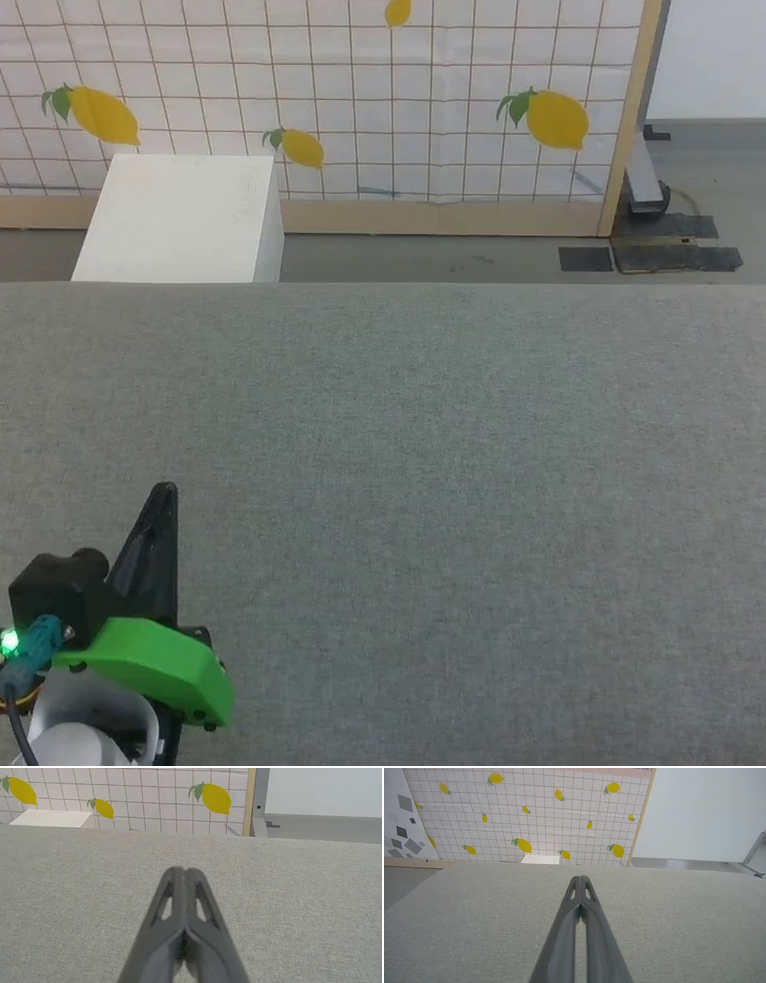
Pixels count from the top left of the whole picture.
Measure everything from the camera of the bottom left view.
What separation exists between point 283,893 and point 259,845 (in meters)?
0.106

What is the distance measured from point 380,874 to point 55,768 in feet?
2.850

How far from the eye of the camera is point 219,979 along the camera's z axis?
7.2cm

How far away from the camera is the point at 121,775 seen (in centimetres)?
91.7

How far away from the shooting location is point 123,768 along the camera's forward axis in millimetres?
903

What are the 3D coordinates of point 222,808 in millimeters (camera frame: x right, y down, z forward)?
(90, -188, 935)

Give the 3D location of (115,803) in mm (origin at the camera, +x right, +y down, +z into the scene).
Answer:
(-222, -213, 972)

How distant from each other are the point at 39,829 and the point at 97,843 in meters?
0.103

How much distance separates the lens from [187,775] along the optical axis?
89.2cm

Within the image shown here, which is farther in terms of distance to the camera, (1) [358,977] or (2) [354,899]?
(2) [354,899]

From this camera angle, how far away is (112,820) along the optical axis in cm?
98.4

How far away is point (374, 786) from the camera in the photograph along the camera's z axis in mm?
1023

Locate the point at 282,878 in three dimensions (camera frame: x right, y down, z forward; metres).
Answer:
(0.096, 0.003, 0.362)

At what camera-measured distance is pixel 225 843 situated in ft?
1.406

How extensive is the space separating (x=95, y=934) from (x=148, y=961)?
23.1cm

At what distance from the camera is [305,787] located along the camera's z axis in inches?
41.29

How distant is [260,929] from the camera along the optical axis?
0.298 m

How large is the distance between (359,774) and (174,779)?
55.9 centimetres
